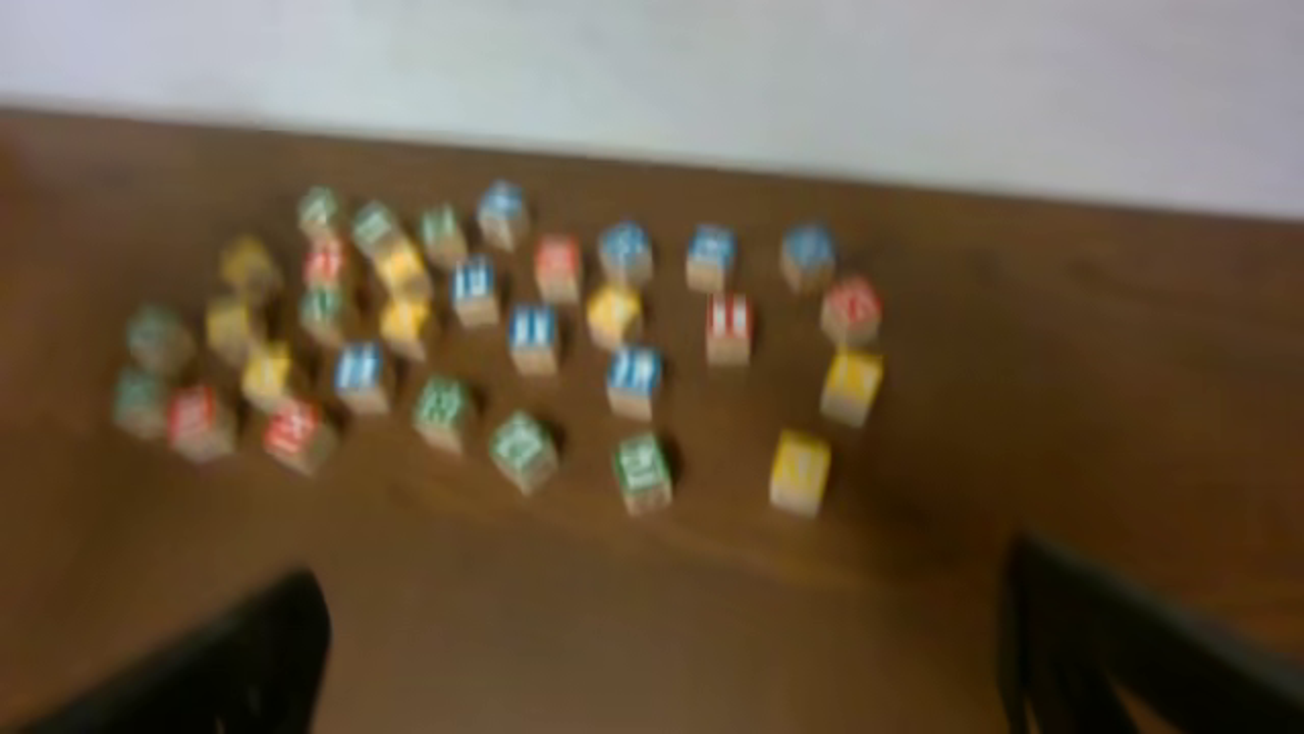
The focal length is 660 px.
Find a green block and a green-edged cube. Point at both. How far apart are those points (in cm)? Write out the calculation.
Green block: at (445, 398), depth ≈ 44.6 cm
Green-edged cube: at (640, 459), depth ≈ 40.8 cm
Difference across the image ≈ 13.7 cm
Depth difference = 44.6 - 40.8 = 3.8 cm
Distance = √(difference across the image² + depth difference²) = √(13.7² + 3.8²) = 14.2 cm
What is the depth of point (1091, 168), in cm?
51.1
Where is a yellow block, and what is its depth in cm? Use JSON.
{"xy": [852, 378], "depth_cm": 42.5}
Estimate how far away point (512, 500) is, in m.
0.435
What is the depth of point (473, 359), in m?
0.499
